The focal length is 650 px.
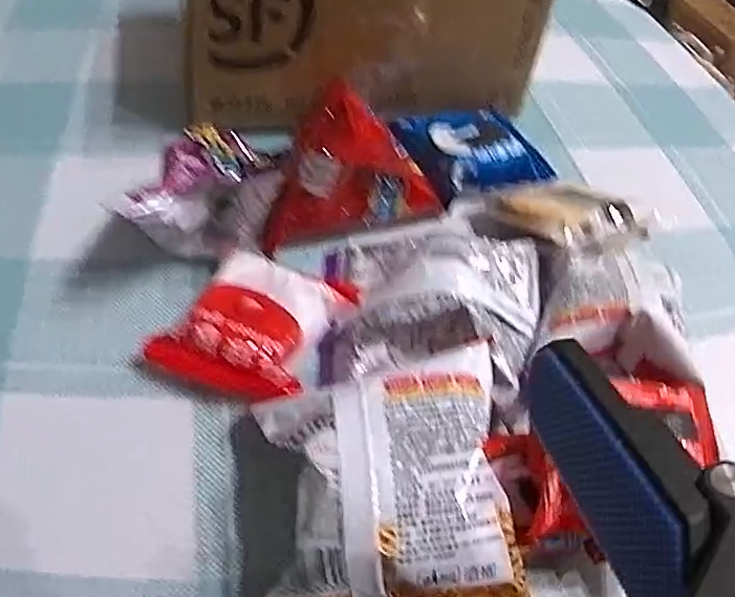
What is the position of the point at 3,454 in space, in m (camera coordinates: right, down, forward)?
(-0.146, 0.072, 0.237)

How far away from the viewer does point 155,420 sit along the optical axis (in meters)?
0.26

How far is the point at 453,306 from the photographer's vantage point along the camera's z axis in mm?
268

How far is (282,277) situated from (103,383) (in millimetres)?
94

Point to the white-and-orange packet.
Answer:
(396, 503)

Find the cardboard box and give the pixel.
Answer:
[360,20]

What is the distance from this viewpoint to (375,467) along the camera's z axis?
224 mm

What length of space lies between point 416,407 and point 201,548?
0.10m

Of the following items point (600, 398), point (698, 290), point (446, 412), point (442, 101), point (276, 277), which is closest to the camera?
point (600, 398)

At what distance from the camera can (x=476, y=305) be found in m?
0.27

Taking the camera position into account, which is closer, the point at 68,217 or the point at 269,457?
the point at 269,457

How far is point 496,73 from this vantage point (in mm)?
433

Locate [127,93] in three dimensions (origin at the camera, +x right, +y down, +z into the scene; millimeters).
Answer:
(-161, -136, 401)

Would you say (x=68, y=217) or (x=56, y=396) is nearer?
(x=56, y=396)

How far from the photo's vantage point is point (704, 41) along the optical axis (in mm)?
1571

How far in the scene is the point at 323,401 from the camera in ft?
0.80

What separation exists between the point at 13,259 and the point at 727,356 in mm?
389

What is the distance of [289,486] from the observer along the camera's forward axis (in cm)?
25.7
